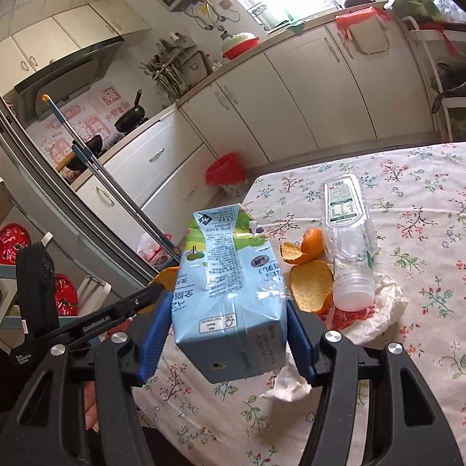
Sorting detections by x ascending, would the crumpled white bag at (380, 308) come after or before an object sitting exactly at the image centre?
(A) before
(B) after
B
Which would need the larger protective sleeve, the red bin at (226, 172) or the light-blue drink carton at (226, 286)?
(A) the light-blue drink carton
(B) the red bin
B
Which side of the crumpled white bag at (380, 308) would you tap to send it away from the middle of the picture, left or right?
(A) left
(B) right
A
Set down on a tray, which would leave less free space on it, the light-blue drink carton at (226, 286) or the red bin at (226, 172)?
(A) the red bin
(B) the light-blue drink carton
A
